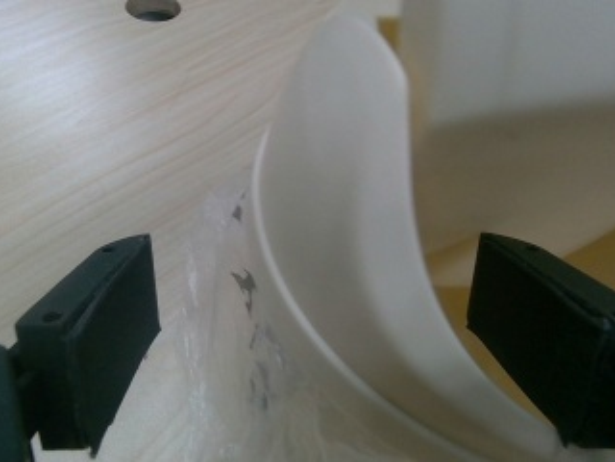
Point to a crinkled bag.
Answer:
(237, 318)
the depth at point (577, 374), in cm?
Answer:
7.1 centimeters.
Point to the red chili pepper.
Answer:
Can't see any red chili pepper.
